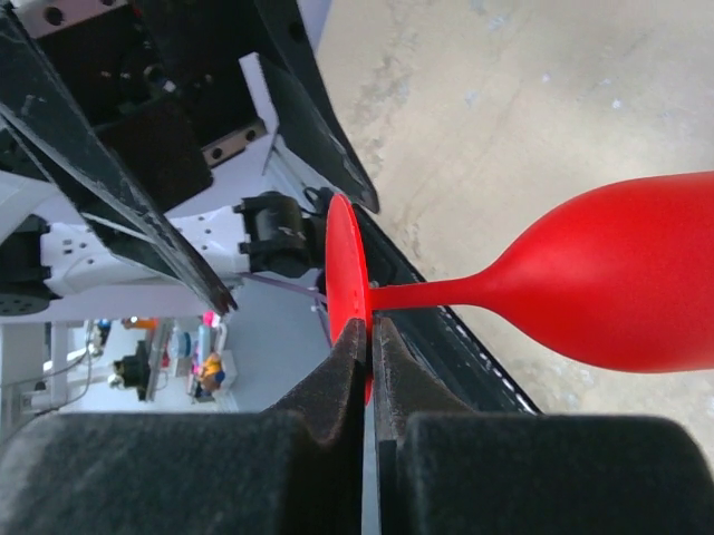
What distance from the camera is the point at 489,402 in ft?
1.445

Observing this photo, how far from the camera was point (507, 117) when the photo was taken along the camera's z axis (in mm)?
433

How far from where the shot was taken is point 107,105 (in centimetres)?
20.4

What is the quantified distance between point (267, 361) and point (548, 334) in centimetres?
70.9

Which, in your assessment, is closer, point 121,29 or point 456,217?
point 121,29

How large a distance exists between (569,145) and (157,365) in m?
1.465

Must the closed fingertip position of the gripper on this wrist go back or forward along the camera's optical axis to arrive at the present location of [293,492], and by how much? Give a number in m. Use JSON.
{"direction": "back", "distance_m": 0.114}

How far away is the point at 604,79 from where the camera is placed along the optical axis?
0.359 metres

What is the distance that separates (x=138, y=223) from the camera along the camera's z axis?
0.586ft

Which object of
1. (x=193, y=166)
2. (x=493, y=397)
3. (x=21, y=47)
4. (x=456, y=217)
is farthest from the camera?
(x=456, y=217)

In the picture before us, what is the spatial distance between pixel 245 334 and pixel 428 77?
1.940 ft

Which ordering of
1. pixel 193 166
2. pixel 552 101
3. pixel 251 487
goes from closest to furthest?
pixel 251 487, pixel 193 166, pixel 552 101

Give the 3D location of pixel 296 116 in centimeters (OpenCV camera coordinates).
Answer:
(-2.7, -6.8, 22.1)

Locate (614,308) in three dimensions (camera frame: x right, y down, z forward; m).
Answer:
(0.087, 0.014, 0.160)

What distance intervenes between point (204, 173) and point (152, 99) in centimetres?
4.2

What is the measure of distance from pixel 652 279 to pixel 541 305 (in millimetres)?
36

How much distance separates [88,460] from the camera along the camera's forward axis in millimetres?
32

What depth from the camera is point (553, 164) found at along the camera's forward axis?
1.289 ft

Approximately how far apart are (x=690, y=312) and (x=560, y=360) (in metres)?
0.241

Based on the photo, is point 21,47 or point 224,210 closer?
point 21,47

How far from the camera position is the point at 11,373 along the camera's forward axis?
103.4cm

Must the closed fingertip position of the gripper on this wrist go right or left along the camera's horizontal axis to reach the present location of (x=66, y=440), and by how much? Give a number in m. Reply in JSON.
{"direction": "left", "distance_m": 0.024}

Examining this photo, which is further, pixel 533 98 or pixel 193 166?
pixel 533 98

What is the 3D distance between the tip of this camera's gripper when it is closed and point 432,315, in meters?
0.367

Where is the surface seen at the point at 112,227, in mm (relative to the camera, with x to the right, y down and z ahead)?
(-109, -18, 219)

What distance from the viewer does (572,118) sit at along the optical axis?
38.0cm

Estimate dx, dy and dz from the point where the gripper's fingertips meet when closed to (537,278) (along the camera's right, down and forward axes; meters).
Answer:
(0.060, -0.014, 0.019)
